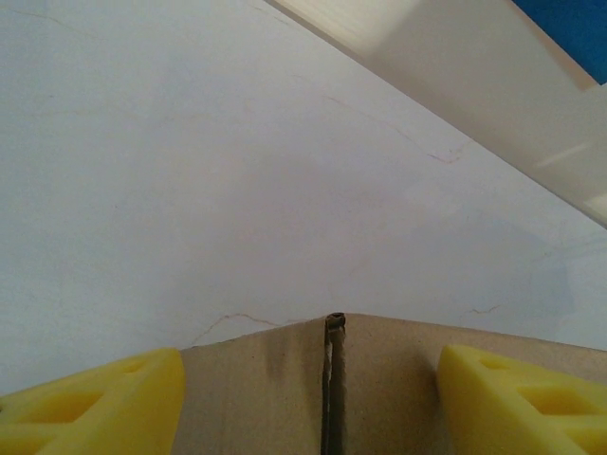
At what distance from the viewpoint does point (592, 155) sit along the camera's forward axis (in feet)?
1.689

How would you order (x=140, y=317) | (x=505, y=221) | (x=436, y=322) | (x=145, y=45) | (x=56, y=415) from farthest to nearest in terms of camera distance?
(x=505, y=221)
(x=436, y=322)
(x=145, y=45)
(x=140, y=317)
(x=56, y=415)

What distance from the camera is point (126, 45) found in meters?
0.257

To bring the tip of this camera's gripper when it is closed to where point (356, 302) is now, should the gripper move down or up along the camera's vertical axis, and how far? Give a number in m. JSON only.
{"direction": "down", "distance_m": 0.024}

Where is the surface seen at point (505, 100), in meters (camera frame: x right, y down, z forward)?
(0.241, -0.152, 0.442)

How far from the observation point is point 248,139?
286mm

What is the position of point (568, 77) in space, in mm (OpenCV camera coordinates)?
(290, -164, 404)

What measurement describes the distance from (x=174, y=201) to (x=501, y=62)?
0.371m

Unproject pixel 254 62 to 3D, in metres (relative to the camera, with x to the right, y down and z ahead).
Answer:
(-0.042, -0.140, 0.316)

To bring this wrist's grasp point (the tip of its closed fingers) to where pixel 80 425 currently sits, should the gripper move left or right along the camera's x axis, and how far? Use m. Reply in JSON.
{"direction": "left", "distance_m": 0.038}

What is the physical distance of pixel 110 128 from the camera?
0.232 metres

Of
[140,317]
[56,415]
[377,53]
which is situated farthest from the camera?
[377,53]

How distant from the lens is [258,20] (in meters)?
0.335

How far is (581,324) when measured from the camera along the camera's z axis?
1.556ft

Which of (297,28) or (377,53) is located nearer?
(297,28)

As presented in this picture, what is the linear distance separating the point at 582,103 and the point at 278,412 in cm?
51.7

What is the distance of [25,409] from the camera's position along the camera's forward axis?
0.064 meters

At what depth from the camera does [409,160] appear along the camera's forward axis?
0.389 meters

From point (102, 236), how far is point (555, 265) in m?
0.527

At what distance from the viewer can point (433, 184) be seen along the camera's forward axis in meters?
0.398

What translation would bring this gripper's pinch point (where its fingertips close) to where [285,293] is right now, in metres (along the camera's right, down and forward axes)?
(-0.015, 0.011, 0.167)

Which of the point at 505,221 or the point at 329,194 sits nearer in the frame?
the point at 329,194

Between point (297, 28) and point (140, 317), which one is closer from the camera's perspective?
point (140, 317)

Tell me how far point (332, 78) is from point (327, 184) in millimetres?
120

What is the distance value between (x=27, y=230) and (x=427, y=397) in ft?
0.673

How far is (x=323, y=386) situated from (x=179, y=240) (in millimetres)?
173

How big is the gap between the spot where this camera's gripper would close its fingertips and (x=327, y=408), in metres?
0.015
